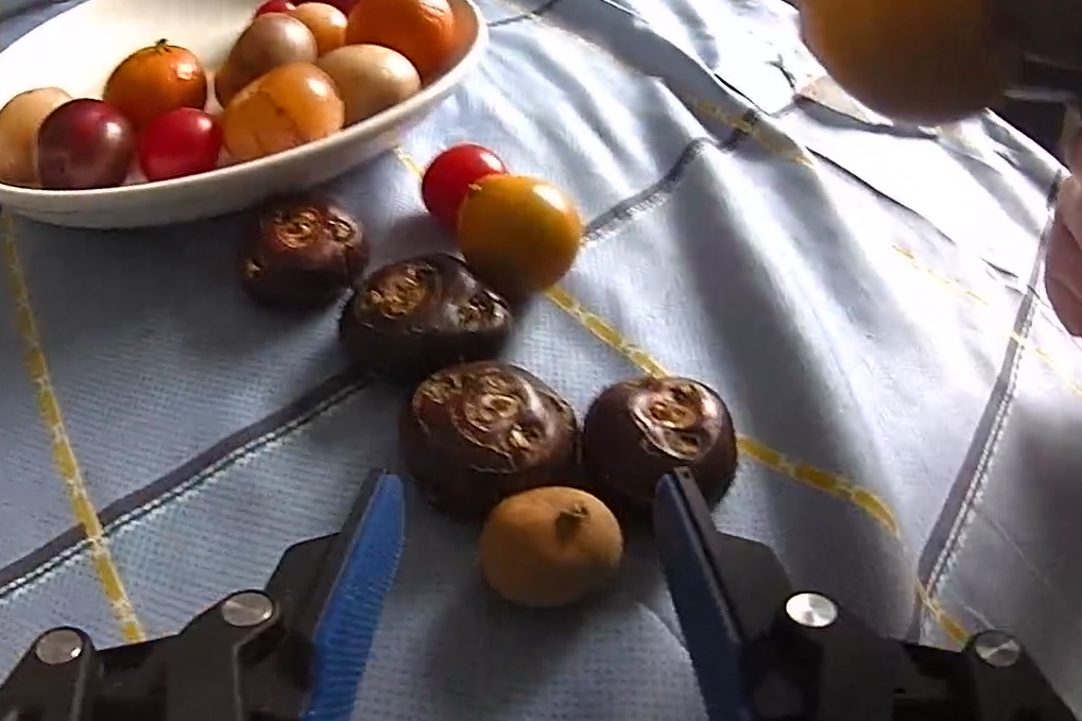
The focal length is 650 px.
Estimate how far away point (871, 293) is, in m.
0.225
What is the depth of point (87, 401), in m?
0.162
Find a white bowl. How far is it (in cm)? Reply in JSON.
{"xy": [196, 11], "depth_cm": 32.1}
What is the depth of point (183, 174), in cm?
19.8
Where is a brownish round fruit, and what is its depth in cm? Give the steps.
Position in the image: (550, 547)
Edges: (479, 546), (622, 546)
Size in the image = 622 - 479 = 143 px
True size: about 3.0 cm
Distance from the camera = focal length * true size / size in the image = 650 * 3.0 / 143 = 13.6 cm
